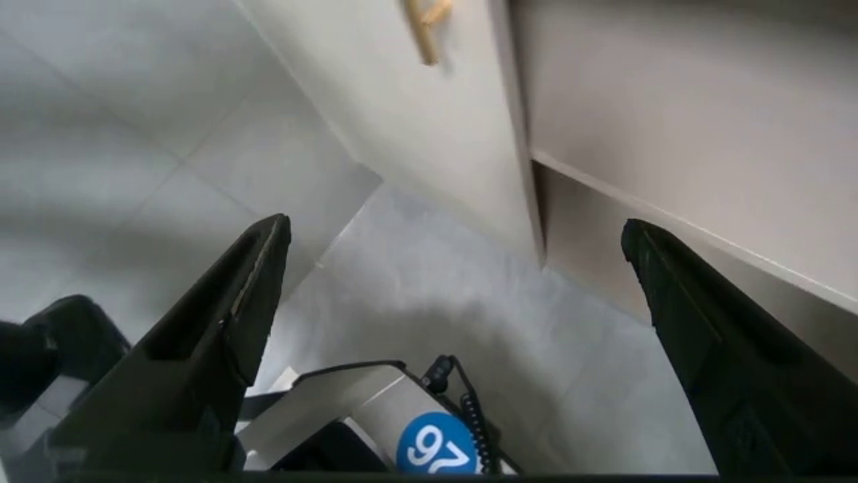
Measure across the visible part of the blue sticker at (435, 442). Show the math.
True size ≈ 9.1 cm
Opposite edges: (400, 442), (474, 443)
Apparent size = sqrt((474 - 400)^2 + (443 - 442)^2) = 74 px
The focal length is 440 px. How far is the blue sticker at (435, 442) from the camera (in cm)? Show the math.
Distance = focal length * true size / apparent size = 440 * 9.1 / 74 = 54.1 cm
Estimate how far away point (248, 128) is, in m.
0.69
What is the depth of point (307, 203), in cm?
85.4
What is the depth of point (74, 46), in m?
0.49
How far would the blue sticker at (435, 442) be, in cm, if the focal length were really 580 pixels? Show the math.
Distance = focal length * true size / apparent size = 580 * 9.1 / 74 = 71.3 cm
